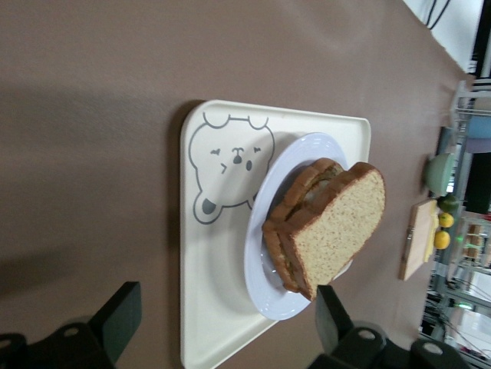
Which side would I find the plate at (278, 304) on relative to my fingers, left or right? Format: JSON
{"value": "right"}
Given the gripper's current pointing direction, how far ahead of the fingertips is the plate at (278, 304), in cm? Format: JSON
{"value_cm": 16.4}
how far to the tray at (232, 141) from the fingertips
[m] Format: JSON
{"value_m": 0.159}
